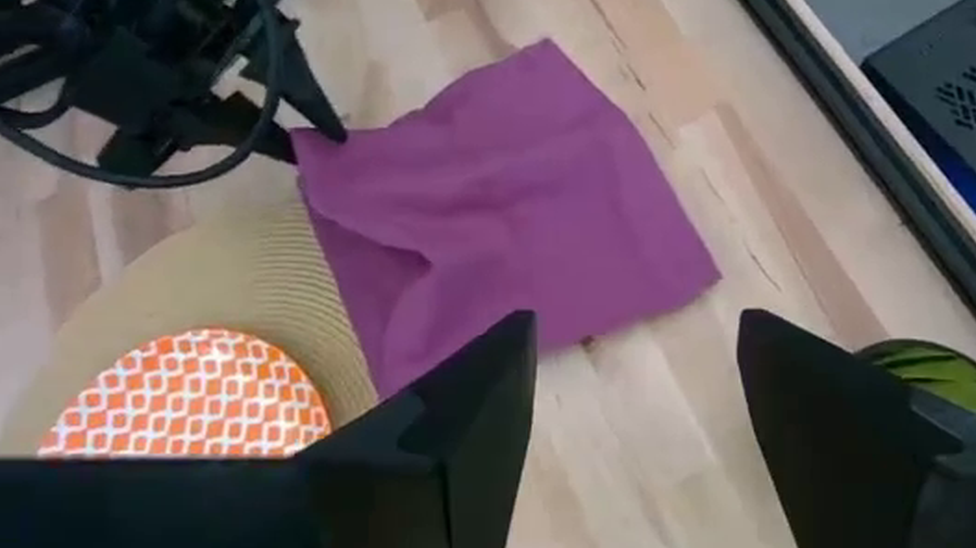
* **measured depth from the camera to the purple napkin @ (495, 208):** 43.7 centimeters
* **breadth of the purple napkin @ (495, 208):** 24.2 centimeters
